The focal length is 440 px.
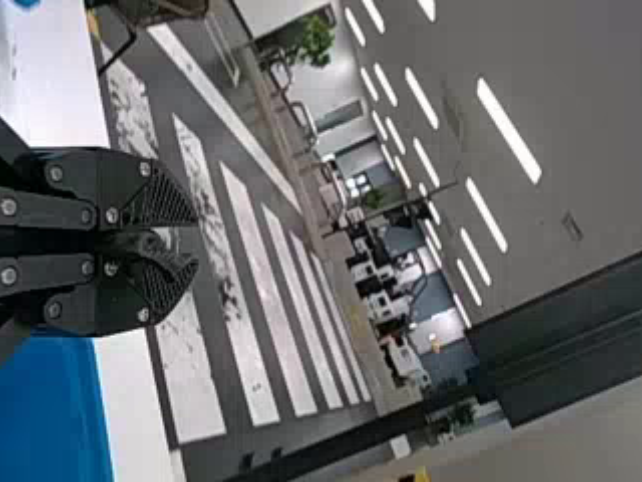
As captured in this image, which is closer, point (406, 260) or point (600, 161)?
point (600, 161)

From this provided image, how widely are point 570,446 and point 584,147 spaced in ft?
7.530

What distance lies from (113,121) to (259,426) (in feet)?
6.055

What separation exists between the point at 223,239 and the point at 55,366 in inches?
115.04

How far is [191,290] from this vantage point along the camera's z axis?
2.378 metres

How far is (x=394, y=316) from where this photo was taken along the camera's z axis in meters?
9.474

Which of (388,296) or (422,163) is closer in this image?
(422,163)

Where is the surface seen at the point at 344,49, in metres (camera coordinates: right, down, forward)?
(0.414, -3.386, 7.642)

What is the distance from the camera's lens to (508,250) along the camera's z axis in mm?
6140

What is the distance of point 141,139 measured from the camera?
2560mm

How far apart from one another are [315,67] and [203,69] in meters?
3.433

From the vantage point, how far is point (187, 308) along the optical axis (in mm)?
2252

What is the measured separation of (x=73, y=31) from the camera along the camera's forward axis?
624 mm

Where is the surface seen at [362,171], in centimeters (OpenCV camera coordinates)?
(77.0, -128.4, 805.6)

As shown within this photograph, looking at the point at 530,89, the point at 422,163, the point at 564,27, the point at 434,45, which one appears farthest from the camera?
the point at 422,163

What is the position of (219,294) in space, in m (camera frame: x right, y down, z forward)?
(-0.621, 0.328, 2.709)

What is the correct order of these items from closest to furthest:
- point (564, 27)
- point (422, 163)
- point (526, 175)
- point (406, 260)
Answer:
point (564, 27), point (526, 175), point (422, 163), point (406, 260)

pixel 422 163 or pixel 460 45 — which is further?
pixel 422 163

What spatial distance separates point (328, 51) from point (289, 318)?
5514mm

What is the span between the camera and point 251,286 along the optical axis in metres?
3.323

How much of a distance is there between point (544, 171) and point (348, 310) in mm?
4190

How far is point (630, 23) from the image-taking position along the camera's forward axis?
89.34 inches

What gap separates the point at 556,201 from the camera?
13.322 feet
